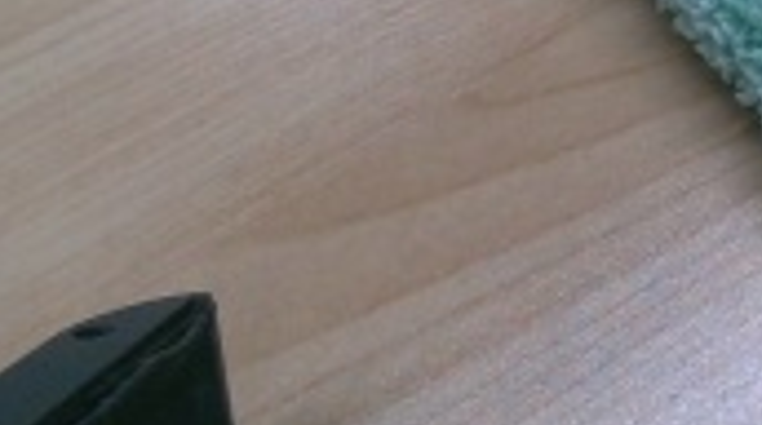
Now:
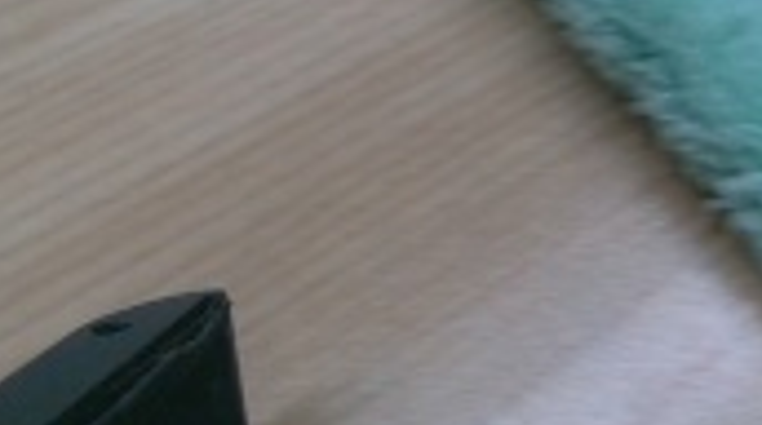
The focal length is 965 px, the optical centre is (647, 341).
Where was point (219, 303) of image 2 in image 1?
on the gripper
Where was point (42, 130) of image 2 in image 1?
out of view
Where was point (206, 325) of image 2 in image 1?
on the gripper
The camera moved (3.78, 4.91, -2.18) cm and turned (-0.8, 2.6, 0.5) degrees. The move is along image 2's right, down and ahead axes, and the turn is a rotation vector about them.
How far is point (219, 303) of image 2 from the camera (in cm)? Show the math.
In image 1: it moves with the camera, so can't triangulate
Depth ~ 8.1 cm
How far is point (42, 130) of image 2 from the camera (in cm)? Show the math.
In image 1: out of view, so can't triangulate
Depth ~ 11.7 cm
